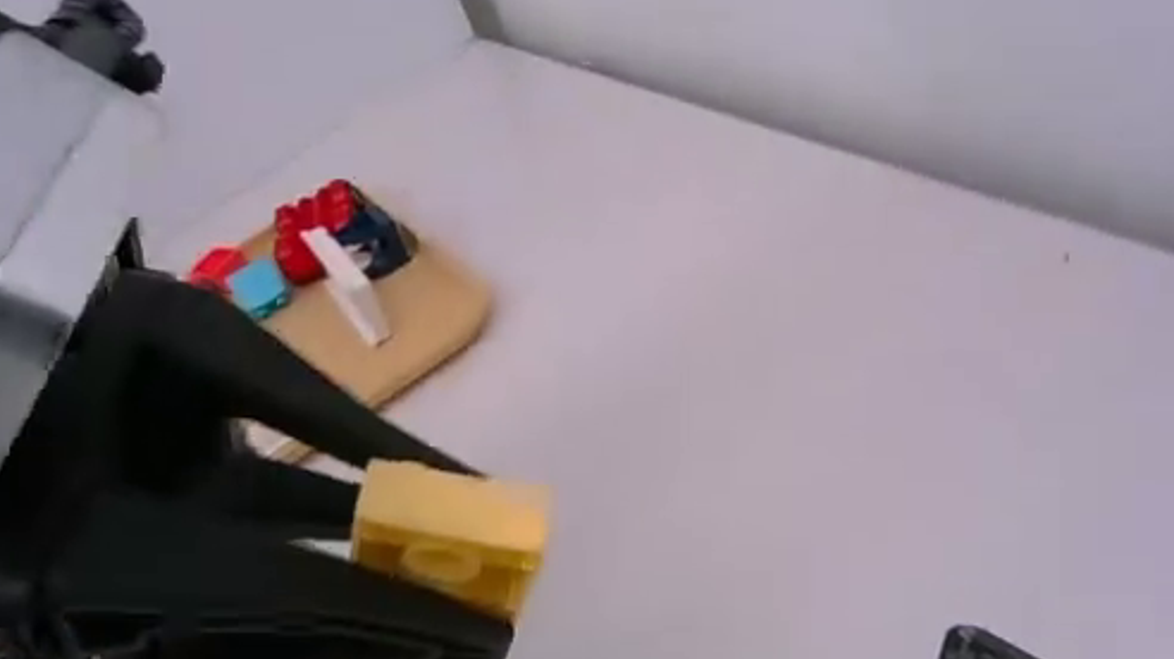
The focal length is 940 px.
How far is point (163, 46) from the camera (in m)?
0.739
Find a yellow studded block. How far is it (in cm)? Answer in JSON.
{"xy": [464, 536], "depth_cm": 15.5}
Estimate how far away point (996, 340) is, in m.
0.367
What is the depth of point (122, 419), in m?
0.164
